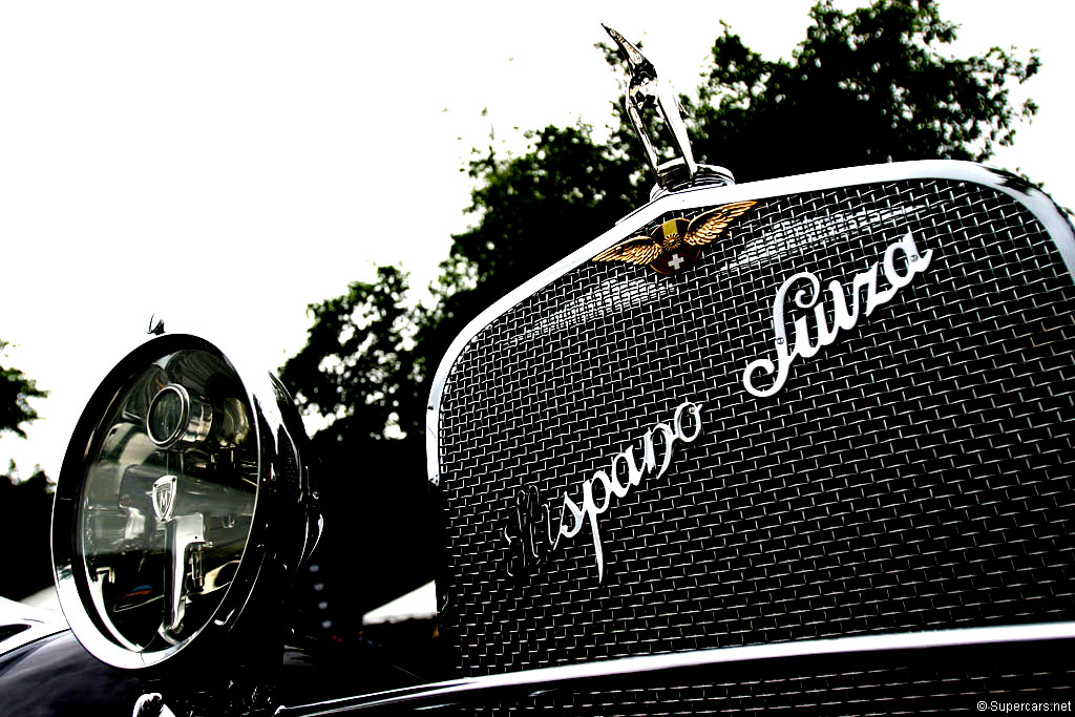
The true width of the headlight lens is 0.225 m.
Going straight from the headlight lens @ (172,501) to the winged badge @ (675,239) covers 0.424 m.
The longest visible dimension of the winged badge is 0.136 m.
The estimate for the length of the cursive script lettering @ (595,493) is 0.182 m.
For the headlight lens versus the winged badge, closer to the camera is the headlight lens.
